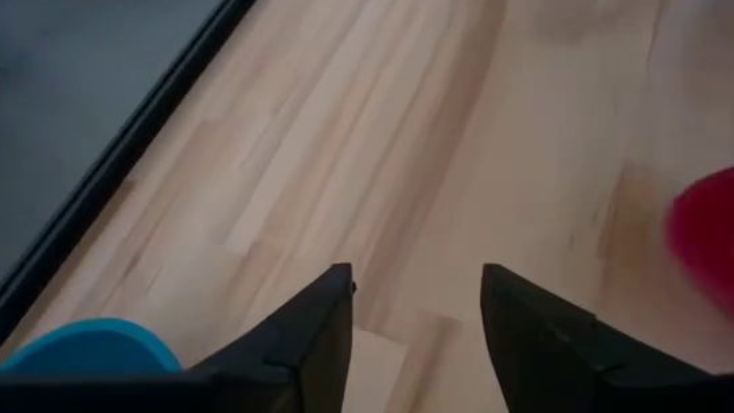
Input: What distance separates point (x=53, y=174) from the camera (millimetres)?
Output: 1843
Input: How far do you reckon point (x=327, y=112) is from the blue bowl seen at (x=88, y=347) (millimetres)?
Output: 243
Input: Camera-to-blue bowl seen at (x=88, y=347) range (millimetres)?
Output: 259
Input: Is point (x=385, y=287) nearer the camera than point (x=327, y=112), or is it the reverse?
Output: point (x=385, y=287)
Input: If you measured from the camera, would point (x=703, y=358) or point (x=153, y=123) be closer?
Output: point (x=703, y=358)
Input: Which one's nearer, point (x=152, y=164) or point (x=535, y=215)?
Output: point (x=535, y=215)
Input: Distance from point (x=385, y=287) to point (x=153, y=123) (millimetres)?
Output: 285
